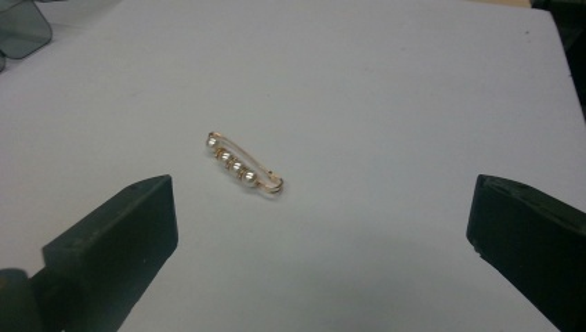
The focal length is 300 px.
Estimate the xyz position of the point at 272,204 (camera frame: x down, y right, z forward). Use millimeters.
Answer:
(24, -12, 192)

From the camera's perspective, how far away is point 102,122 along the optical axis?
0.260 m

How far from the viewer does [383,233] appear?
17.3 centimetres

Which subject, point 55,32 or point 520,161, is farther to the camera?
point 55,32

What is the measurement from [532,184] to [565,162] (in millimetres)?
31

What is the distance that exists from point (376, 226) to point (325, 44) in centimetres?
20.6

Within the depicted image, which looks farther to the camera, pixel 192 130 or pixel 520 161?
pixel 192 130

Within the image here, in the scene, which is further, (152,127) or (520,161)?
(152,127)

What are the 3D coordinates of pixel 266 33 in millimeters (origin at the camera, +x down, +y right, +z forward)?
(-146, -29, 333)

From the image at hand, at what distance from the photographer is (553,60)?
263 millimetres

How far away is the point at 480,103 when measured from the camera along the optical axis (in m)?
0.236

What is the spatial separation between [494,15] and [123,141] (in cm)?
38.8

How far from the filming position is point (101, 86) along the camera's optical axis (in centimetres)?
29.6

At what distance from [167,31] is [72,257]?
37.2 centimetres

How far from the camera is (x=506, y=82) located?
0.249m

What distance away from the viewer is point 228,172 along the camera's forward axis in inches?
8.35

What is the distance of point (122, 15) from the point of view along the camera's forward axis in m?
0.404

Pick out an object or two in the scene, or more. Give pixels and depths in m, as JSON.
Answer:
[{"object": "pearl pin", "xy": [245, 166], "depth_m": 0.202}]
